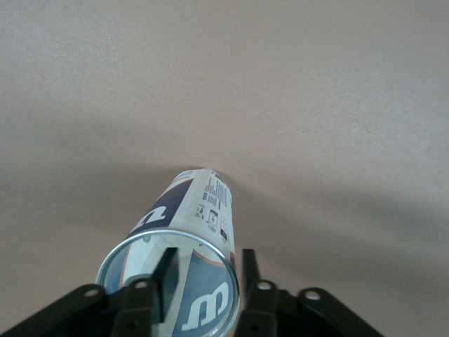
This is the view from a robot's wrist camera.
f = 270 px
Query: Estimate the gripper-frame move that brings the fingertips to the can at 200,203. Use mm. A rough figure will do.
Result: For the tool tip to get to the can at 200,203, move it 9 millimeters to the left, 36 millimeters up and 34 millimeters forward.
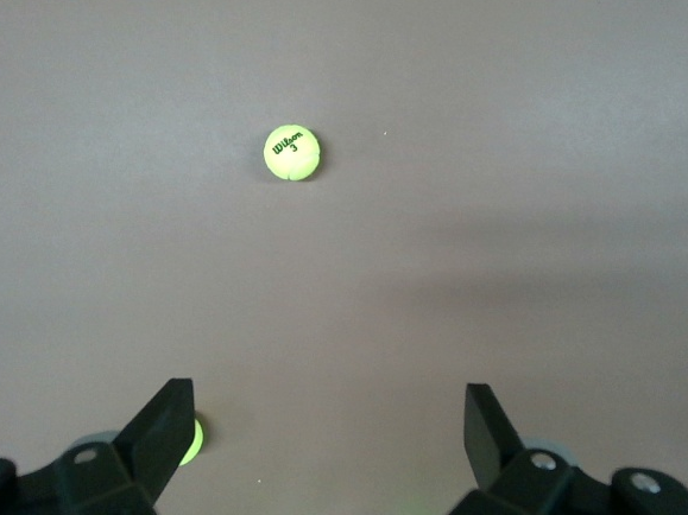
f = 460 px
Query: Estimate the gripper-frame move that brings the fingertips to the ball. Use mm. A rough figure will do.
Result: For the tool tip to get to the ball, move it 71 millimeters to the left, 125 millimeters up and 397 millimeters forward.
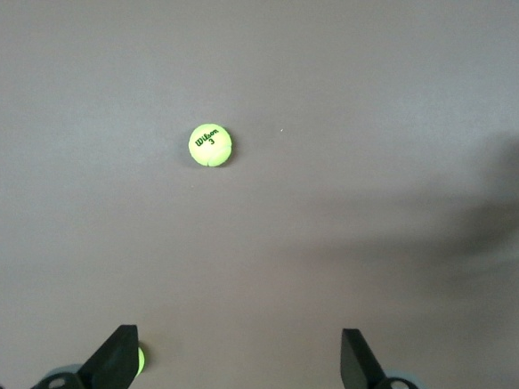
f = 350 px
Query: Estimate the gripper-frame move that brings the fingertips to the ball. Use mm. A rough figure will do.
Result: For the tool tip to get to the ball, move it 69 millimeters to the left, 143 millimeters up and 386 millimeters forward.
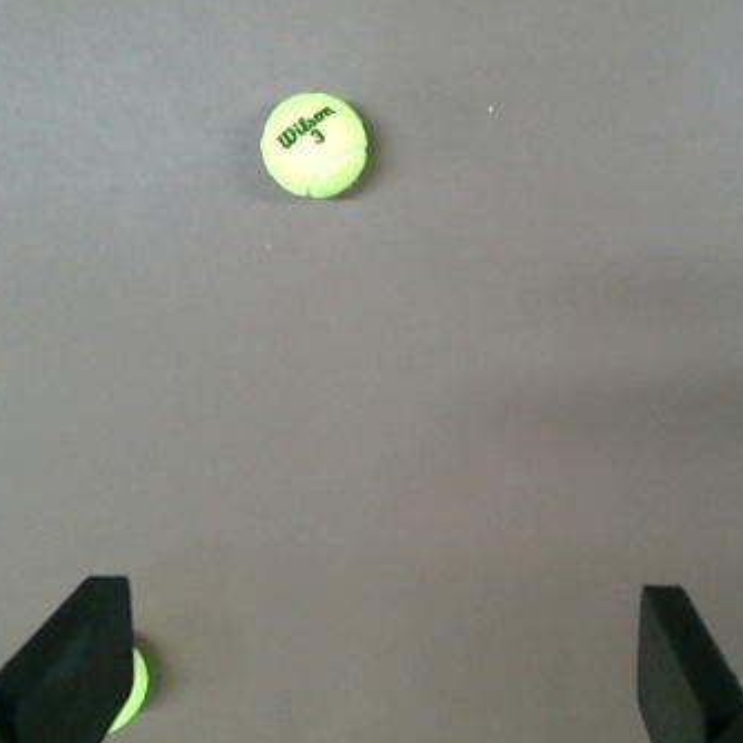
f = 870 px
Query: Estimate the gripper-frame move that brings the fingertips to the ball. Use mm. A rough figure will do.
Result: For the tool tip to get to the ball, move it 70 millimeters to the left, 130 millimeters up and 393 millimeters forward.
